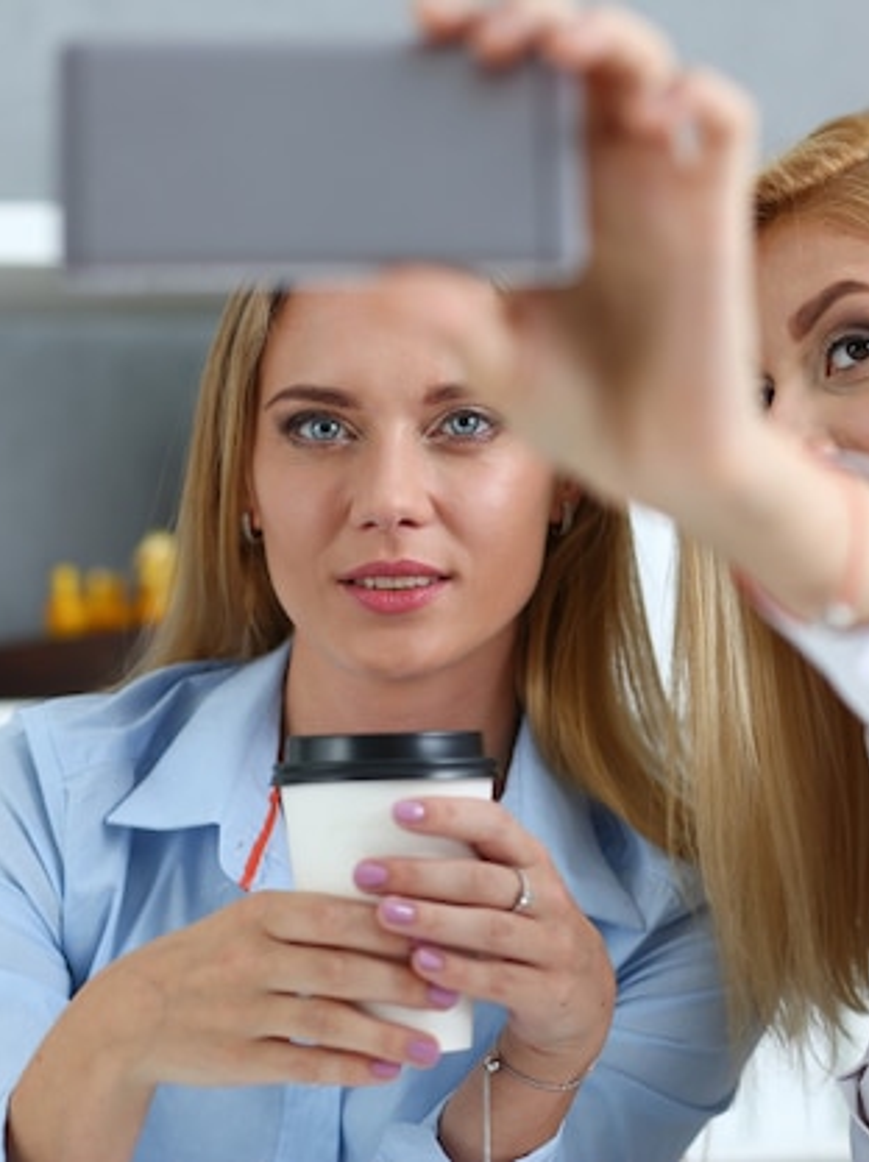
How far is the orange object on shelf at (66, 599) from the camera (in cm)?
262.9
